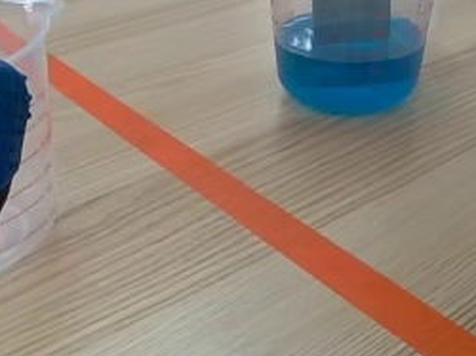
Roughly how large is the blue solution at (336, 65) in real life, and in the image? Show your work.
Real size: about 7.3 cm
Endpoints: (278, 64), (419, 67)
Apparent size = sqrt((419 - 278)^2 + (67 - 64)^2) = 141 px
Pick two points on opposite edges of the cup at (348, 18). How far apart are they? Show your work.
Real size: about 7.8 cm
Endpoints: (273, 18), (429, 18)
Apparent size = 429 - 273 = 156 px
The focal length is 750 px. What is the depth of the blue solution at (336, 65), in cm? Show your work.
Depth = focal length * real size / apparent size = 750 * 7.3 / 141 = 38.8 cm
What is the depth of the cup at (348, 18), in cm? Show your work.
Depth = focal length * real size / apparent size = 750 * 7.8 / 156 = 37.5 cm
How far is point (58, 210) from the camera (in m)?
0.32
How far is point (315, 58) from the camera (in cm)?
37.1
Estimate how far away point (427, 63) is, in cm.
45.2
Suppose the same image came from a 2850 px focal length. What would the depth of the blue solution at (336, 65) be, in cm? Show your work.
Depth = focal length * real size / apparent size = 2850 * 7.3 / 141 = 147.6 cm
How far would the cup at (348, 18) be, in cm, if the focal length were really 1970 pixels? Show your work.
Depth = focal length * real size / apparent size = 1970 * 7.8 / 156 = 98.5 cm
